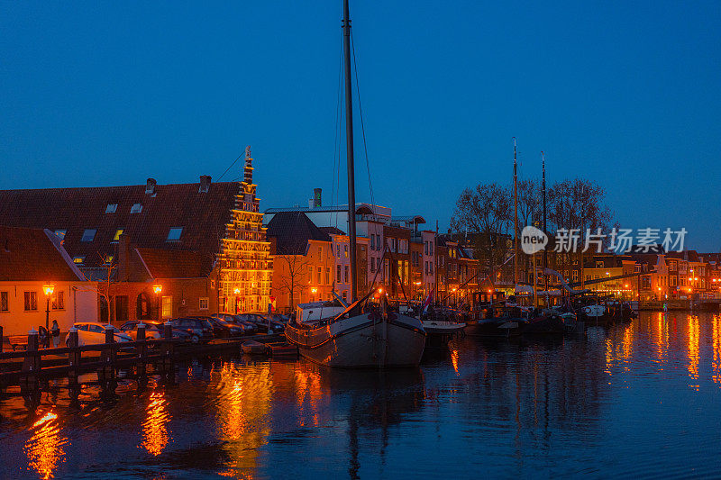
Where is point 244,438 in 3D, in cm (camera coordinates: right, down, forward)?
(-348, 596, 2439)

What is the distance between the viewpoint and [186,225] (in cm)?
7356

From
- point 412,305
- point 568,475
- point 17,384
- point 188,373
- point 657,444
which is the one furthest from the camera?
point 412,305

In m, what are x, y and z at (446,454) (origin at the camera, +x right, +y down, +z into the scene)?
(2.36, 5.89, 22.25)

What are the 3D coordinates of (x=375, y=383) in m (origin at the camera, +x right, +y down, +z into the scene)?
(0.67, 6.49, 36.72)

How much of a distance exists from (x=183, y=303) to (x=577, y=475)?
50886 mm

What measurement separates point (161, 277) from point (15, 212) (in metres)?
23.5

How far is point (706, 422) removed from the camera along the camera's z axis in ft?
89.4

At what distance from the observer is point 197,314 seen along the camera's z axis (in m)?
68.0

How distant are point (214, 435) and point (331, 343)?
16.5 meters

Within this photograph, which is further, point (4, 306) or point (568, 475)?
point (4, 306)

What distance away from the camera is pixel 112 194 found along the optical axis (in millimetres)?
77562

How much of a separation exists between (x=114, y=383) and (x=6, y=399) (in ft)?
19.6

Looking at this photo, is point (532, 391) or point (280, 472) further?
point (532, 391)

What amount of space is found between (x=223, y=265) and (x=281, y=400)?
40.2 m

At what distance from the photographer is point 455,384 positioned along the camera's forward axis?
3675 cm

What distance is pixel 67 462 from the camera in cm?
2106

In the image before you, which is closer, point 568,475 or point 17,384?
point 568,475

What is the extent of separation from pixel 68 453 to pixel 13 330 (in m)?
31.0

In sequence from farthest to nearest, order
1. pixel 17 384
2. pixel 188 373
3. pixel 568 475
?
pixel 188 373
pixel 17 384
pixel 568 475

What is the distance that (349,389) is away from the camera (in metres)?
35.0

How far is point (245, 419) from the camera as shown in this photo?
27.7 m

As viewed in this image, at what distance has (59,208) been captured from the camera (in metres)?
77.7
